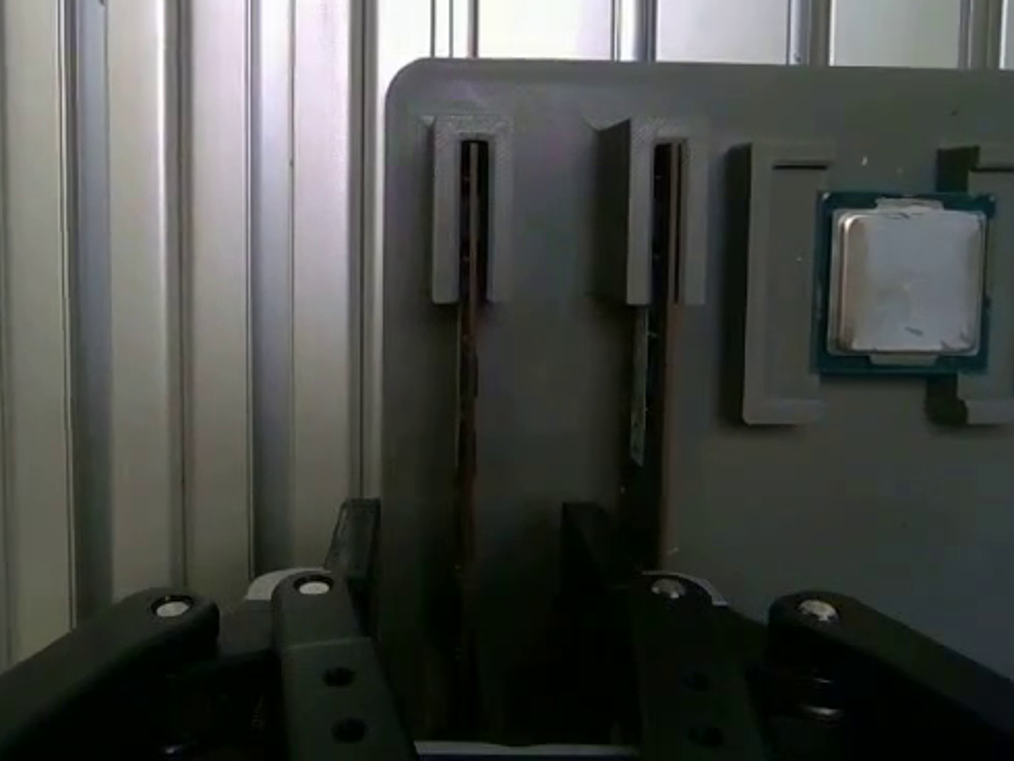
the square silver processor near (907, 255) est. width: 32 mm.
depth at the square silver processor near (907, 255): 163 mm.
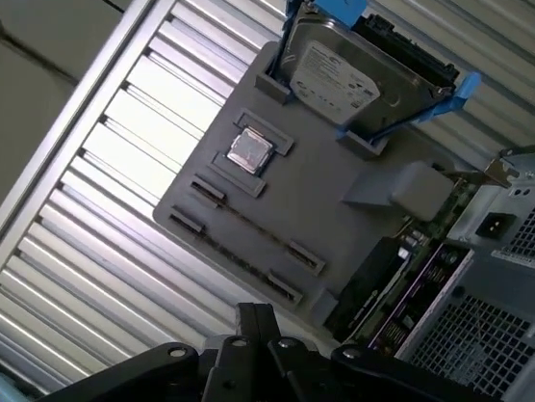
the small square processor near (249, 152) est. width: 34 mm.
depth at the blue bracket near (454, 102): 214 mm.
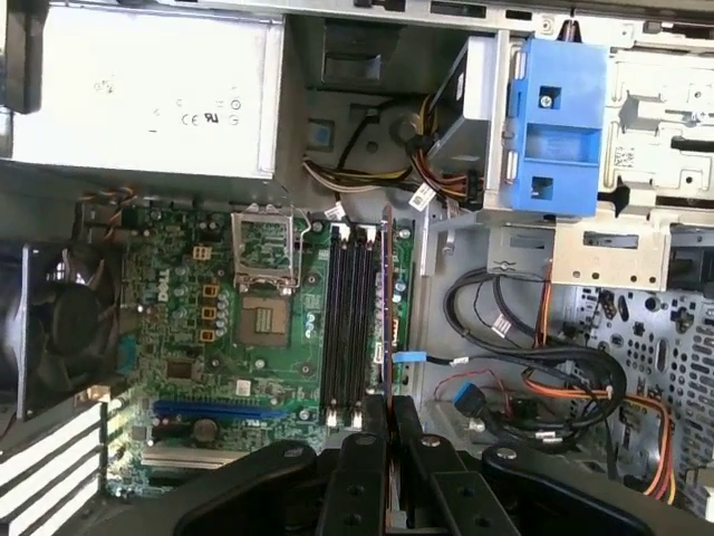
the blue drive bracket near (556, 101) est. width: 45 mm.
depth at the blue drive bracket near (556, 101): 213 mm.
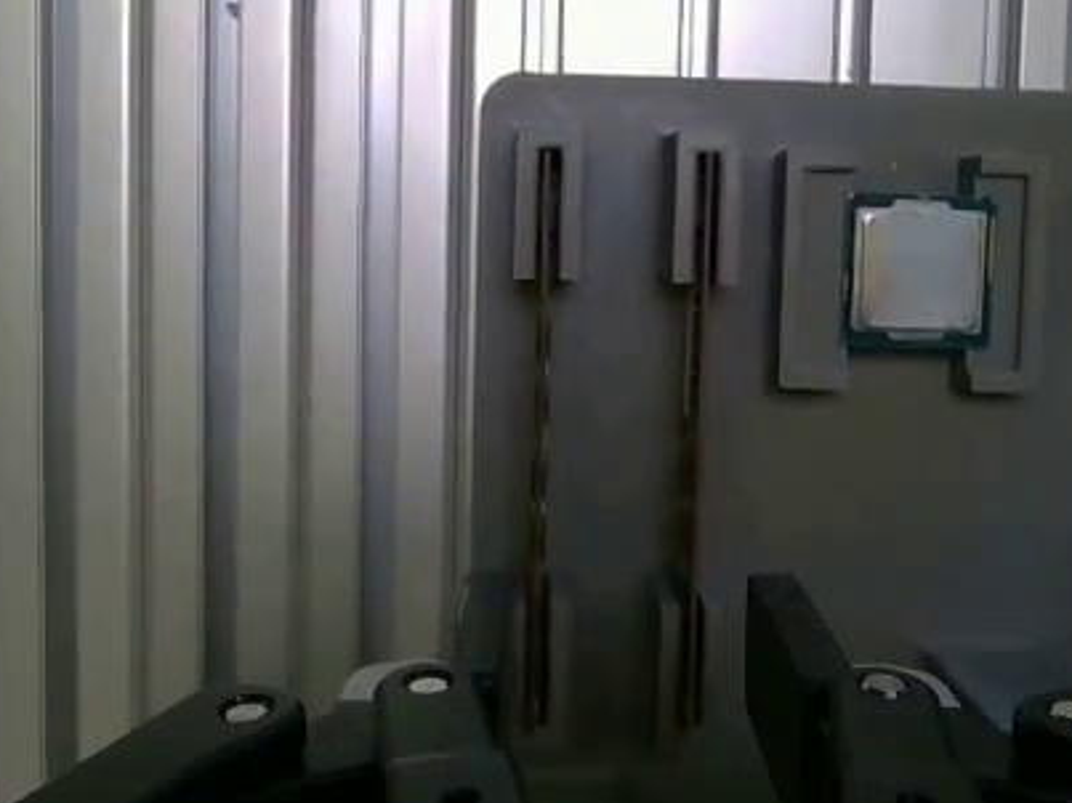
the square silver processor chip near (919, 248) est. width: 33 mm.
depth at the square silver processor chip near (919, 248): 250 mm.
